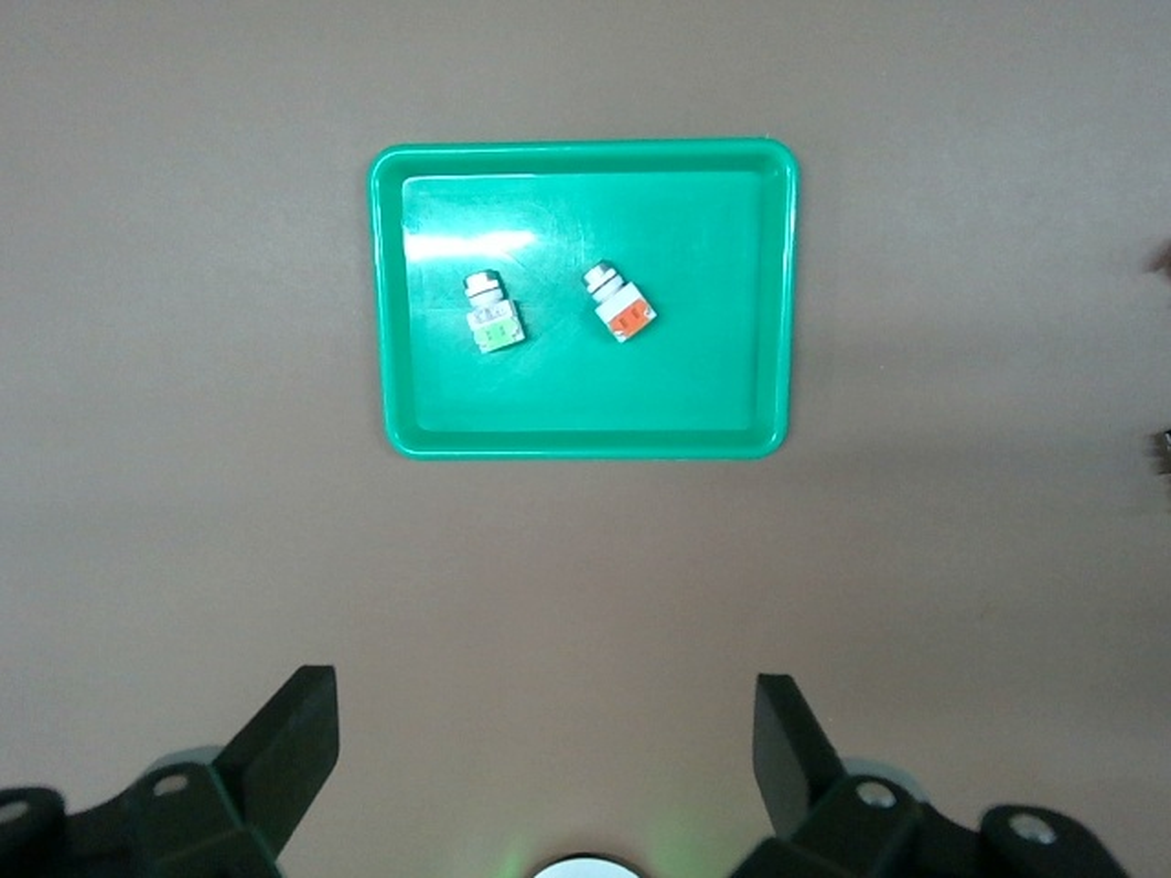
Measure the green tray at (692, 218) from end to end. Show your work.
Physical size ≈ 33.7 cm
Opposite edges: (377, 299), (791, 299)
Size in pixels = 791 - 377 = 414 px
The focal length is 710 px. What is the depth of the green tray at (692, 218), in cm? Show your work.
Depth = focal length × physical size / size in pixels = 710 × 33.7 / 414 = 57.8 cm
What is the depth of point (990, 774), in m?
0.685
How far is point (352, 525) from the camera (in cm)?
64.6
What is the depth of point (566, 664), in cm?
67.1
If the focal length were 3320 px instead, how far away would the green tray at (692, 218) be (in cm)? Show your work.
Depth = focal length × physical size / size in pixels = 3320 × 33.7 / 414 = 270.3 cm
